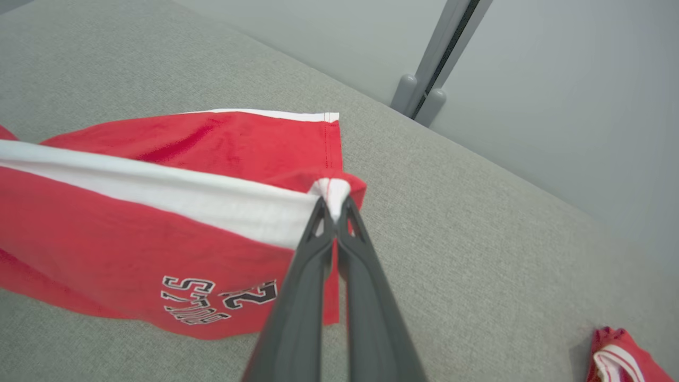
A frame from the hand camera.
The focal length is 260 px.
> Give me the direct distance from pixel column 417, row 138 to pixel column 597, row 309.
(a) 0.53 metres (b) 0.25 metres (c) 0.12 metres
(b)
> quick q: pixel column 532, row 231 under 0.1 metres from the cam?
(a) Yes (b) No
(b)
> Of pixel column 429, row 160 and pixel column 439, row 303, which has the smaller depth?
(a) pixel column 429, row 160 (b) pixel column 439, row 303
(b)
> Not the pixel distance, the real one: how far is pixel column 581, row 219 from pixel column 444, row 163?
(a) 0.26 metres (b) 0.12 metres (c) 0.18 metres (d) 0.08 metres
(c)
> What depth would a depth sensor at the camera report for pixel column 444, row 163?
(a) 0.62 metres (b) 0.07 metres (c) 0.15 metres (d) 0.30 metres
(d)
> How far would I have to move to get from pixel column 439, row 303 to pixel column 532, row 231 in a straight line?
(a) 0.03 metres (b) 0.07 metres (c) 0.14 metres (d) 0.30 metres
(c)
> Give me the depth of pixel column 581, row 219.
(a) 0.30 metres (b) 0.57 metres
(a)
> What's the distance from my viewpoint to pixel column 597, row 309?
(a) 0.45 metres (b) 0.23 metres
(b)
